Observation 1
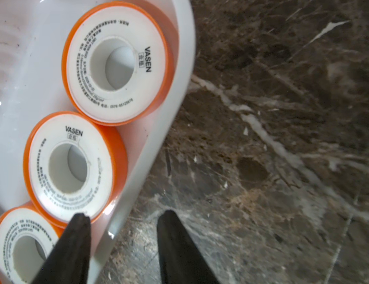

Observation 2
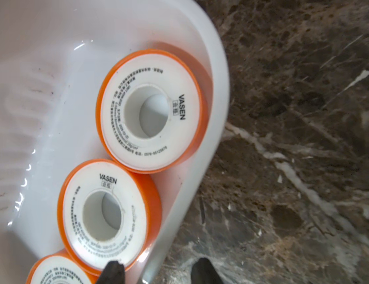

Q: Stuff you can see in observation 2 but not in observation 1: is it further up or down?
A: Up.
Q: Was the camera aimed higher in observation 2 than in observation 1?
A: Yes.
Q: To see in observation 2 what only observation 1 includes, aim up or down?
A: Down.
